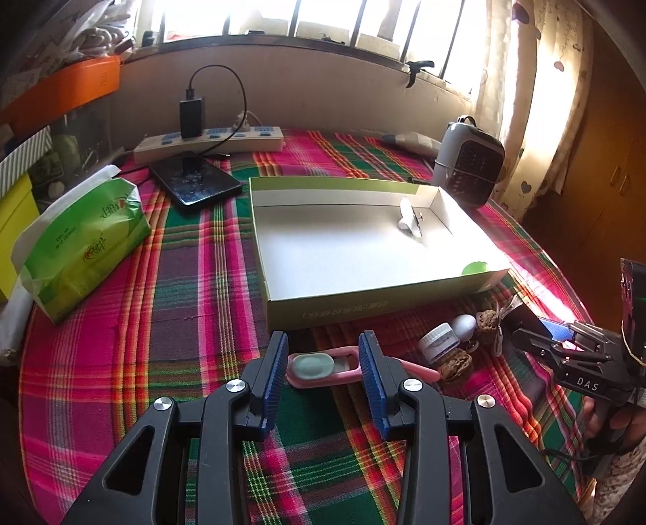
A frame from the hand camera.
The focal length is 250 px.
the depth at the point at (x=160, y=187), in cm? Roughly 25.2cm
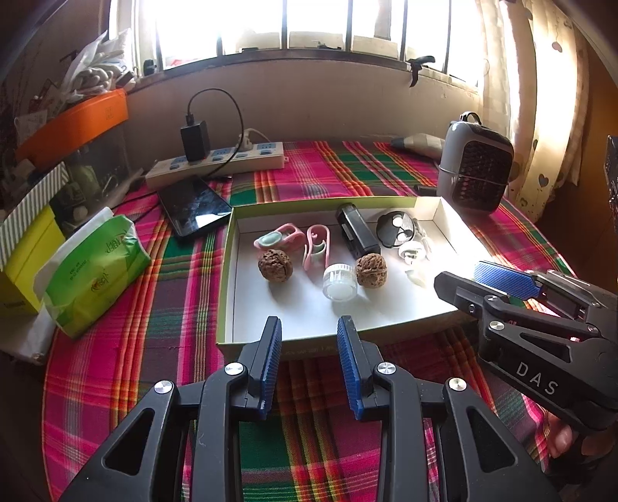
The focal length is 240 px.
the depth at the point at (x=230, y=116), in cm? Roughly 42.9cm
